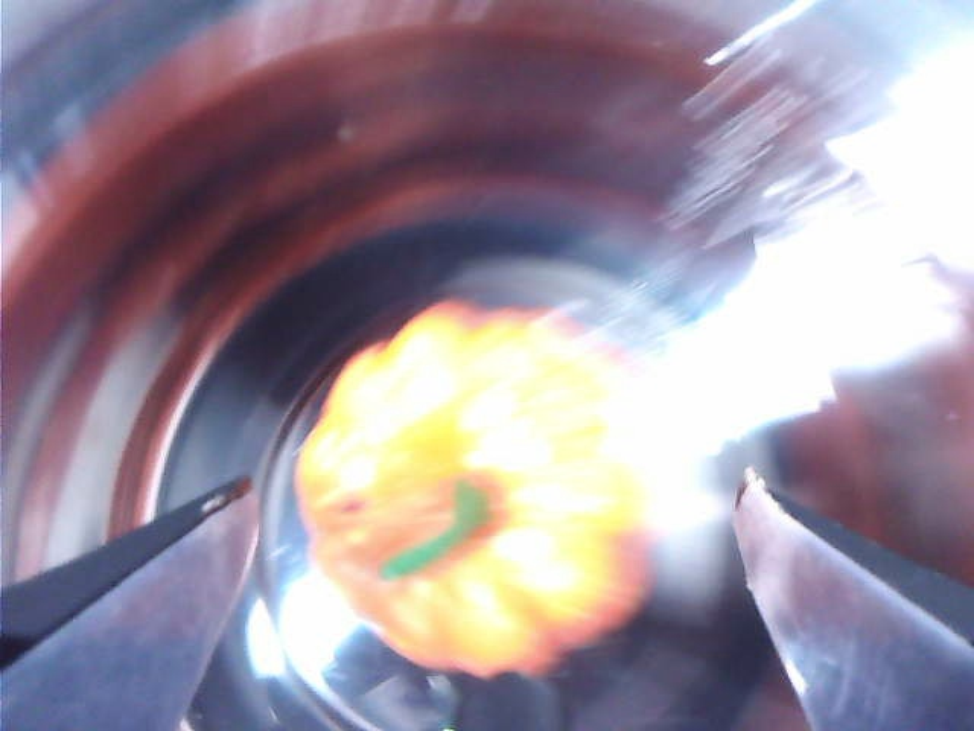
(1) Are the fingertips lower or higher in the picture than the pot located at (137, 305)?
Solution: lower
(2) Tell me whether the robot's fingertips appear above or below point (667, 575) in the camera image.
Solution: above
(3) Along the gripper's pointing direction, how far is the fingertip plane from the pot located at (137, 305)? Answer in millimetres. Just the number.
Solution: 54
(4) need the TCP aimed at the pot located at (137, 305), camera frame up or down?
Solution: up
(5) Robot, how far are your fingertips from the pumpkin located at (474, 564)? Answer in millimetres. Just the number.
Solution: 14
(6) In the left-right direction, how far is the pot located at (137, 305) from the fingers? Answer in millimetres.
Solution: left 92
